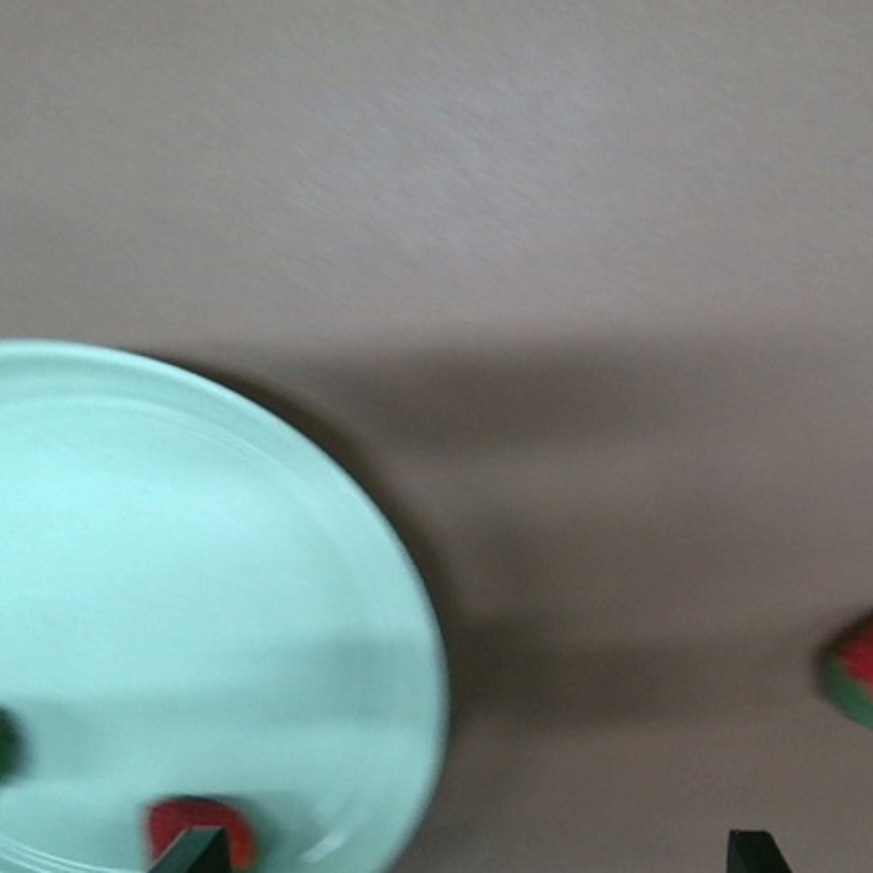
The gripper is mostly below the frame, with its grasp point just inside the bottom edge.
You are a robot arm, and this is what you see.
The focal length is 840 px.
Straight-line distance, gripper fingertips to the pale mint-green plate seen at (118, 565)?
=> 0.147 meters
